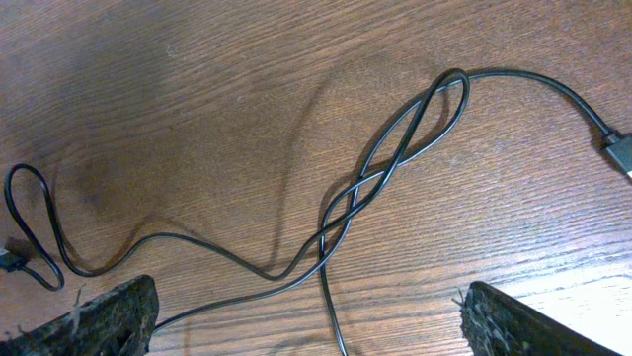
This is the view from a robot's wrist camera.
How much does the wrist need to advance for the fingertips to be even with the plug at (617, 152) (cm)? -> 9.0 cm
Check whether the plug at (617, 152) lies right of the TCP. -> yes
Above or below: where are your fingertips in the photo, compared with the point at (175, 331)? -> above
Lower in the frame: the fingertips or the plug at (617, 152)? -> the fingertips
